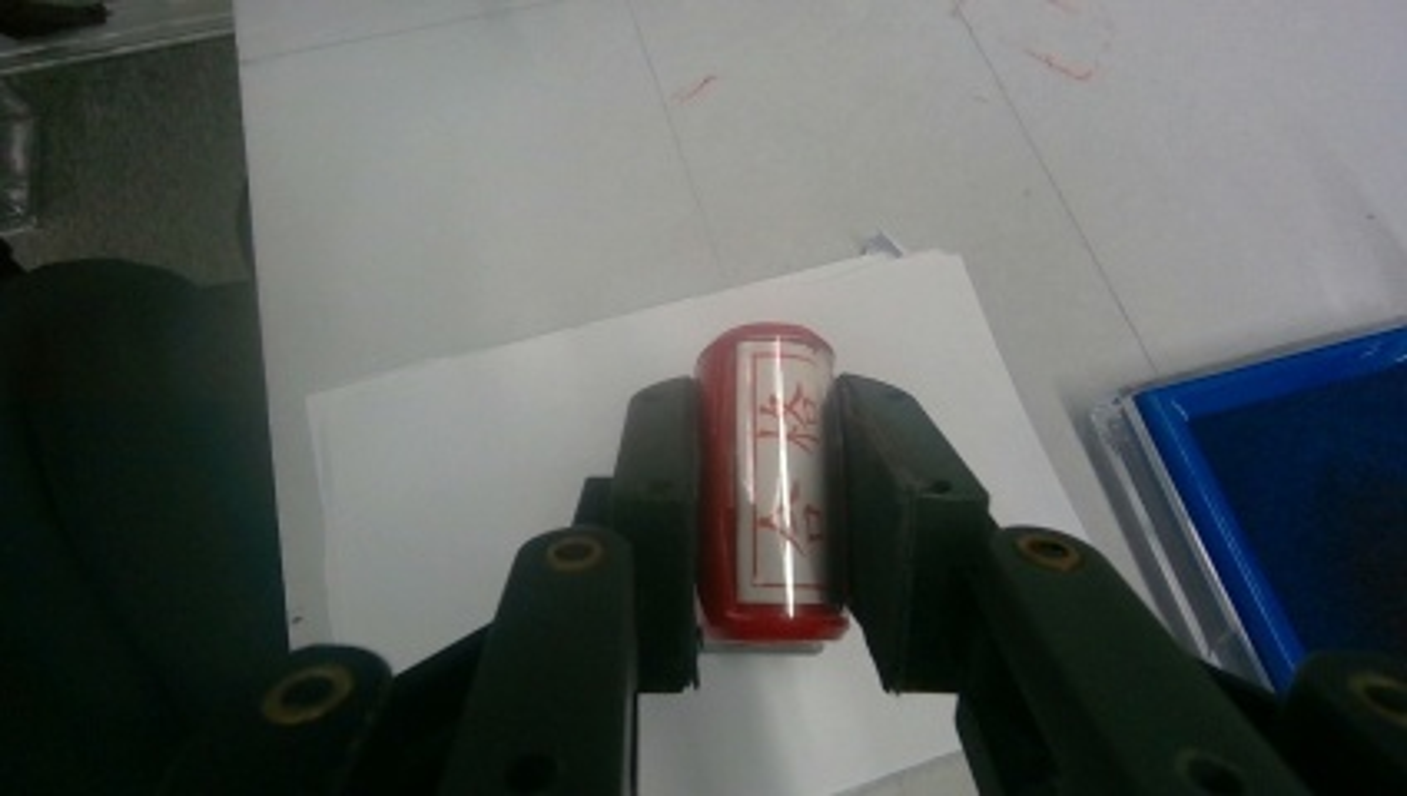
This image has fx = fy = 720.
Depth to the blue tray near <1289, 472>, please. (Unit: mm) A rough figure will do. The blue tray near <1289, 472> sits about 146 mm away.
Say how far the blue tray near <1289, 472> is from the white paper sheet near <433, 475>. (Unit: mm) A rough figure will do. Roughly 176 mm.
